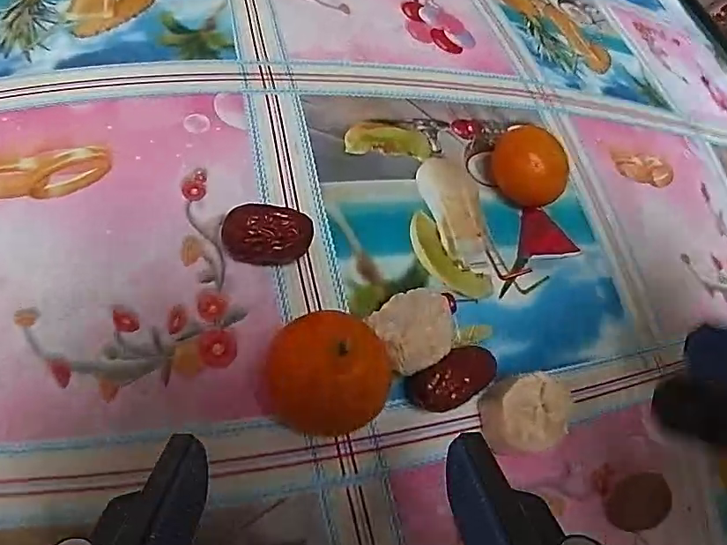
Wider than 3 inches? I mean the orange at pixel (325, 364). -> no
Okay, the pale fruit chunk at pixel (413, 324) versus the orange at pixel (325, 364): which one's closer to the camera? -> the orange
